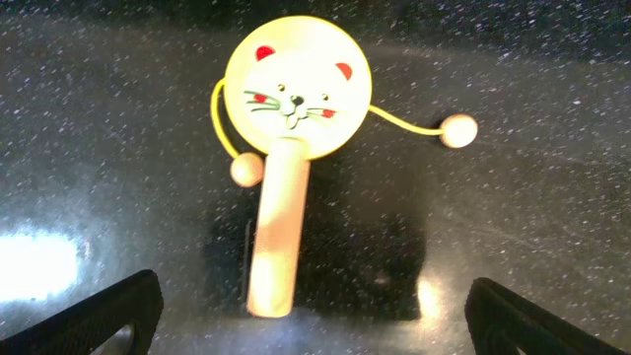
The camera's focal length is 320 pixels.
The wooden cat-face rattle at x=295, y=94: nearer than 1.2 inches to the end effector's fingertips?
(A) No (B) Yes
(A) No

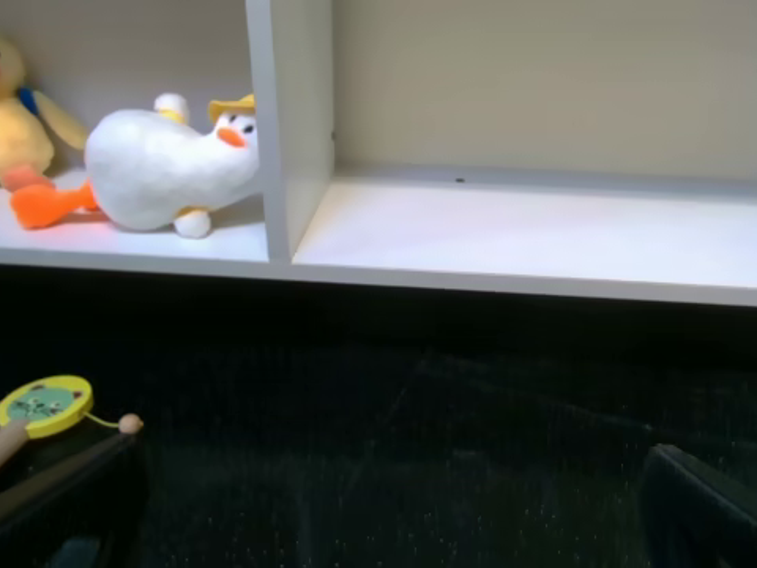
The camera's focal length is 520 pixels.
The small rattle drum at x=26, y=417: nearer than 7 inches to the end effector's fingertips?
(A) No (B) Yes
(A) No

